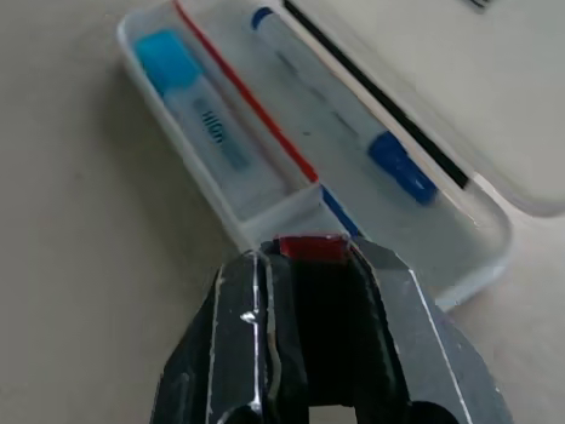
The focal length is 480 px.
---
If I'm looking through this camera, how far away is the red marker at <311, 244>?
I'd say 84 millimetres.
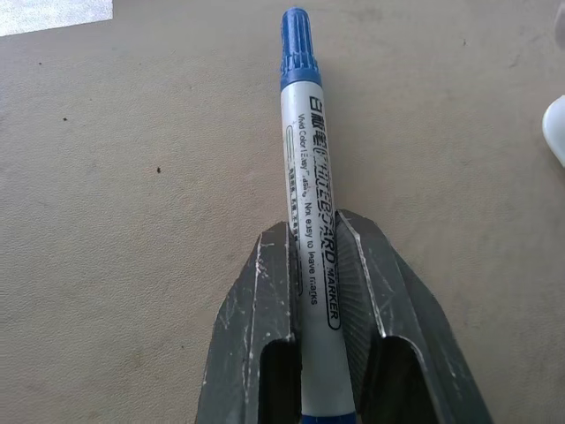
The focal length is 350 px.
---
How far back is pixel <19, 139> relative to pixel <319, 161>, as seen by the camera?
Close to 21 millimetres.
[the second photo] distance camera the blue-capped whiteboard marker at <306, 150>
I'd estimate 102 millimetres.
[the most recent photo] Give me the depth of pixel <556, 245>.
104 millimetres.
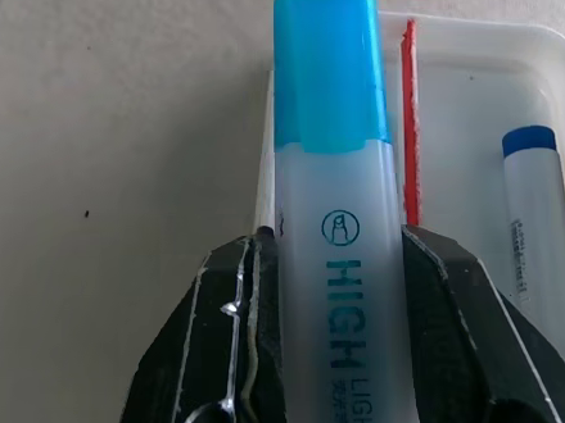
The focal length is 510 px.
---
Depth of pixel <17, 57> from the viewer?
Around 146 millimetres.
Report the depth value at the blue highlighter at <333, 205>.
Depth: 90 millimetres.
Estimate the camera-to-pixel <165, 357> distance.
63 millimetres from the camera.
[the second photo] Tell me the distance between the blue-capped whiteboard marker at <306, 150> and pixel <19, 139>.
Straight line: 103 millimetres.
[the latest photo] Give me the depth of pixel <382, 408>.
Close to 82 millimetres.
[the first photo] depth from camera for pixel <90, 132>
It's 223 millimetres away.
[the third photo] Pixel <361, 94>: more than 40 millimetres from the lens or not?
yep
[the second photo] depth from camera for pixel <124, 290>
Roughly 97 millimetres.
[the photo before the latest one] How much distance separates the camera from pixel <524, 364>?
It's 89 millimetres away.
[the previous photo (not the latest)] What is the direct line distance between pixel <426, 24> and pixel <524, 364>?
Around 136 millimetres, point to point.
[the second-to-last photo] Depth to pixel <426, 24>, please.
Pixel <426, 24> sits about 150 millimetres away.
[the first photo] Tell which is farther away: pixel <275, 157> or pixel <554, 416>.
Pixel <275, 157> is farther.
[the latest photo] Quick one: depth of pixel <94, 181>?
Depth: 134 millimetres.
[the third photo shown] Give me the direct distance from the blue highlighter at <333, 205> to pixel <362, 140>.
14 millimetres
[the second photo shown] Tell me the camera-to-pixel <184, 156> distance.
The depth is 118 millimetres.
